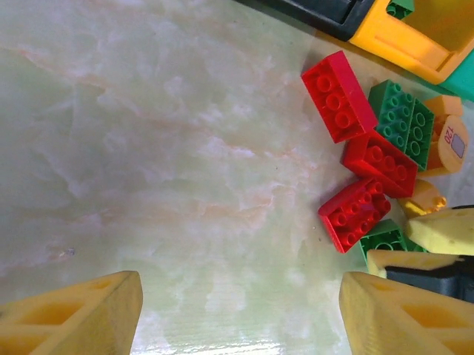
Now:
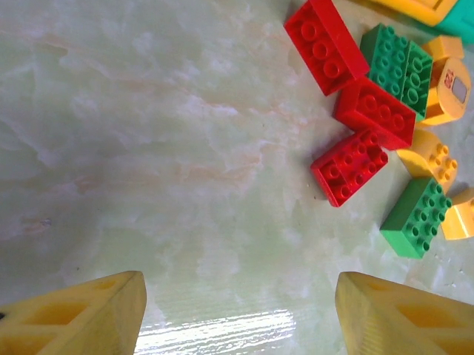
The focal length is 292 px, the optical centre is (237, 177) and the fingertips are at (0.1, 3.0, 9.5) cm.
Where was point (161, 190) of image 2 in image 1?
[178, 225]
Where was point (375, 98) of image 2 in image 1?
[381, 150]
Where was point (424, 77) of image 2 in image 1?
[426, 131]
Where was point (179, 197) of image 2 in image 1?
[194, 233]
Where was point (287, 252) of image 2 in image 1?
[291, 292]
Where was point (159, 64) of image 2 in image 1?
[186, 106]
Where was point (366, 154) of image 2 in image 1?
[371, 202]
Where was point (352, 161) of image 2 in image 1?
[358, 209]
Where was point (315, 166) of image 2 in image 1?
[323, 211]
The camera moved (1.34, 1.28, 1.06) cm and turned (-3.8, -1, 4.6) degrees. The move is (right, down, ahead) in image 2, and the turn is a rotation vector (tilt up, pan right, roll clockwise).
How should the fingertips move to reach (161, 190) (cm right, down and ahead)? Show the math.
Same point in image 1: (178, 225)
Lens distortion: small
Without the rotation = (178, 225) rotated by (3.8, 1, -4.6) degrees = (187, 209)
Parallax in x = 187 - 161 = 26 px
Pixels from centre = 187 - 237 = -50 px
Depth = (focal length × move right - pixels from centre × move ahead) / parallax = (292 × 1.34 - (-50) × 1.06) / 26 = (391.28 - (-53)) / 26 = 444.28 / 26 = 17.1 cm
Right of the camera = (x - centre x) × depth / focal length = (161 - 237) × 17.1 / 292 = -4.5 cm
Down from the camera = (y - centre y) × depth / focal length = (190 - 177) × 17.1 / 292 = 0.8 cm
From the fingertips = (right, down, depth) - fingertips = (-4.5, 0.8, 17.1) - (0.1, 3.0, 9.5) = (-4.6, -2.2, 7.6) cm
Between the fingers? no
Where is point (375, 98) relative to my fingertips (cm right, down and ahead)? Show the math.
Same point in image 1: (381, 150)
Lens distortion: small
Without the rotation = (381, 150) rotated by (3.8, 1, -4.6) degrees = (385, 118)
Parallax in y = 118 - 98 = 20 px
Pixels from centre = 118 - 177 = -59 px
Depth = (focal length × move down - pixels from centre × move ahead) / parallax = (292 × 1.28 - (-59) × 1.06) / 20 = (373.76 - (-62.54)) / 20 = 436.3 / 20 = 21.8 cm
Right of the camera = (x - centre x) × depth / focal length = (375 - 237) × 21.8 / 292 = 10.3 cm
Down from the camera = (y - centre y) × depth / focal length = (98 - 177) × 21.8 / 292 = -5.9 cm
From the fingertips = (right, down, depth) - fingertips = (10.3, -5.9, 21.8) - (0.1, 3.0, 9.5) = (10.2, -8.9, 12.3) cm
Between the fingers? no
